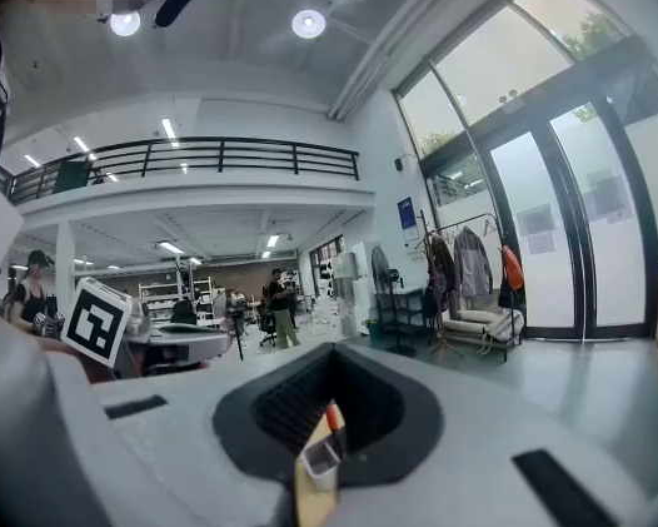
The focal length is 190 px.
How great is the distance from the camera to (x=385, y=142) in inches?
113.28

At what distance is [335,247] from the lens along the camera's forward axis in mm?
4893

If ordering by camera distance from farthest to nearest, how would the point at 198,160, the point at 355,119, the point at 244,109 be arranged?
1. the point at 355,119
2. the point at 244,109
3. the point at 198,160

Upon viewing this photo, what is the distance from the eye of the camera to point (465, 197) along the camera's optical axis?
2.096 meters

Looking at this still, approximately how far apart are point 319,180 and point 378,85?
235.8 cm

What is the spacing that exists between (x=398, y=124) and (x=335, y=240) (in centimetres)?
306.2

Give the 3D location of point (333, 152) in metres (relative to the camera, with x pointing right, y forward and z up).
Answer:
(0.072, 3.442, 2.244)

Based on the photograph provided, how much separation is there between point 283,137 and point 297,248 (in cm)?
286.5

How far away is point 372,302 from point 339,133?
3585mm

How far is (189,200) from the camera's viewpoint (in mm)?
2141

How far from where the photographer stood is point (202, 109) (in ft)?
8.088

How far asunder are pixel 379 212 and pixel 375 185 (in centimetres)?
51.5

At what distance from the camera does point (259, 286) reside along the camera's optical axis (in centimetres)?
522.2

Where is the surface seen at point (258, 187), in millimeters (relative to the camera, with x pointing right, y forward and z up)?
(-1041, 2551, 1104)

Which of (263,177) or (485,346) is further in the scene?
(263,177)

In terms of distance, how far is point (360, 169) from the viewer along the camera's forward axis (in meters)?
3.597

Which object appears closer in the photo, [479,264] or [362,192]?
[479,264]

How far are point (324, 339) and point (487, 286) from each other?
284.8cm

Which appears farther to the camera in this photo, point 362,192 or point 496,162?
point 362,192

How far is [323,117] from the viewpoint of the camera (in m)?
3.531

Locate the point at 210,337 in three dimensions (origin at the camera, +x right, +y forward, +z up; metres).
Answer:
(-0.150, 0.212, -0.094)

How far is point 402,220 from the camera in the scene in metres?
2.814

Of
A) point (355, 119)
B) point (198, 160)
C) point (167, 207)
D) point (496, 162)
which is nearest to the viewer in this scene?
point (496, 162)
